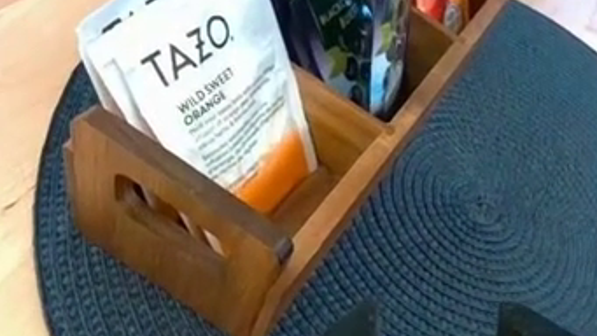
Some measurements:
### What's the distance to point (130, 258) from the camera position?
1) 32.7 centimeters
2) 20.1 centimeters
2) 20.1 centimeters

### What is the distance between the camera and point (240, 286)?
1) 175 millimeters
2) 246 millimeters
1) 175 millimeters

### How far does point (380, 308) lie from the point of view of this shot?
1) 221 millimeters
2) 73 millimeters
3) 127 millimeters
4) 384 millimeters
1) 221 millimeters

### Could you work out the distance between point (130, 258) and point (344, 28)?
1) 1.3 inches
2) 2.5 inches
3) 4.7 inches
3) 4.7 inches

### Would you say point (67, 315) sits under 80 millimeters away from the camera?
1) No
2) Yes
1) No

